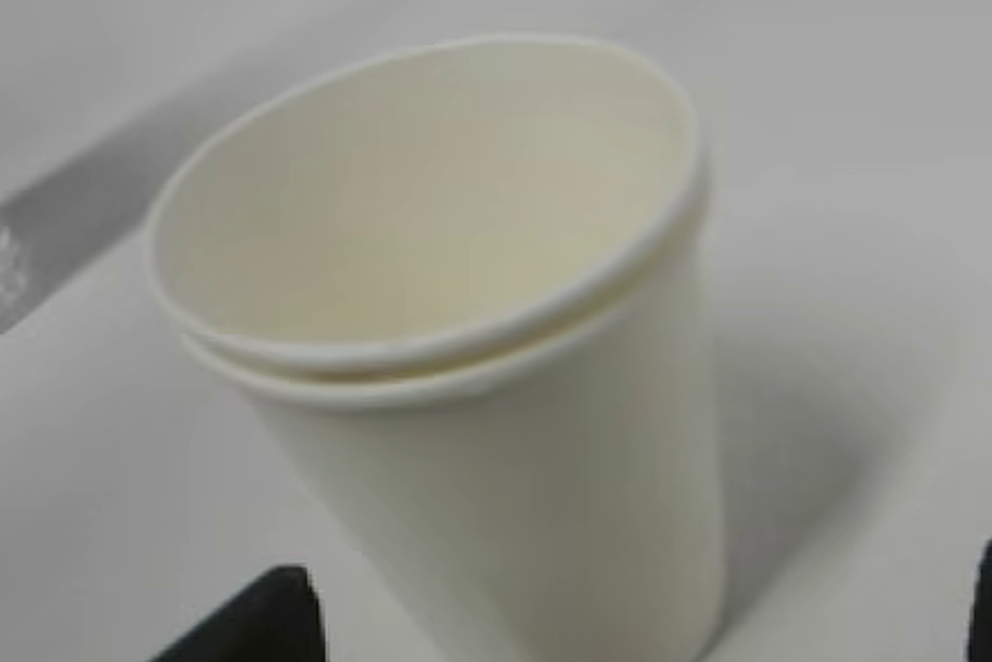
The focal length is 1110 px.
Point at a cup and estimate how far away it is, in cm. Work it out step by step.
Location: (428, 256)
Edge pixels: (420, 49), (448, 659)
Apparent size = √((448 - 420)² + (659 - 49)²) = 611 px
True size ≈ 9.7 cm
Depth = focal length × true size / apparent size = 1110 × 9.7 / 611 = 17.6 cm
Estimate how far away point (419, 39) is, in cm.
40.5
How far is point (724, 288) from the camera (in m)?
0.267
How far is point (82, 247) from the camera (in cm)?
33.3
